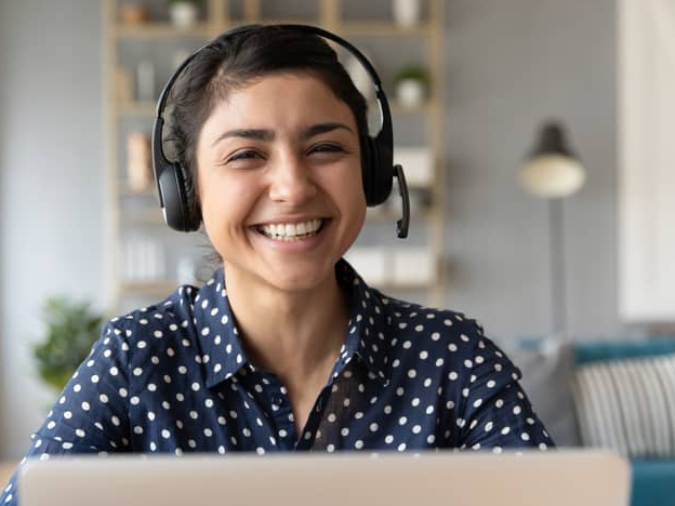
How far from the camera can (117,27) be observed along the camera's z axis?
6326mm

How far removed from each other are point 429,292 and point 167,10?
1.96 meters

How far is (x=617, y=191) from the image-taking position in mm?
6543

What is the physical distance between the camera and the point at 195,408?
4.30ft

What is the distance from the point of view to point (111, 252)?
6354 mm

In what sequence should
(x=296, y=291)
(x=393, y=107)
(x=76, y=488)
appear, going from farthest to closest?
(x=393, y=107) → (x=296, y=291) → (x=76, y=488)

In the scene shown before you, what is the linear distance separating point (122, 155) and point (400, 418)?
536cm

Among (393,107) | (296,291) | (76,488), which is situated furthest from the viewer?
(393,107)

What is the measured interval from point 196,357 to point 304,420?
0.13m

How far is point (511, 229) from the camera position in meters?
6.50

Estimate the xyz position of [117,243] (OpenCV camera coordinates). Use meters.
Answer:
(-1.10, -0.05, 6.34)

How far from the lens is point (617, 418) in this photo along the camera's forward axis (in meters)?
4.35

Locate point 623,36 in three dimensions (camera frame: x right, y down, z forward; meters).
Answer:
(1.45, -1.10, 6.54)

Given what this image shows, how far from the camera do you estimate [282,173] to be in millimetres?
1276

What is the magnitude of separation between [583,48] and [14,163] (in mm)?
2938

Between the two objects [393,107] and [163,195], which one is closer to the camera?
[163,195]

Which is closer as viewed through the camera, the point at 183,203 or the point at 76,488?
the point at 76,488

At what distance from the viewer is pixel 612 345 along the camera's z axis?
467 centimetres

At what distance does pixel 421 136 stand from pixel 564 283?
1.04m

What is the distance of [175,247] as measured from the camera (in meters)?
6.46

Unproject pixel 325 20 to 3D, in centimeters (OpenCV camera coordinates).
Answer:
(-6, -116, 635)

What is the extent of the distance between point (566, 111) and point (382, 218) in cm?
108

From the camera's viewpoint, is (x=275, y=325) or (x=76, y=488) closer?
(x=76, y=488)
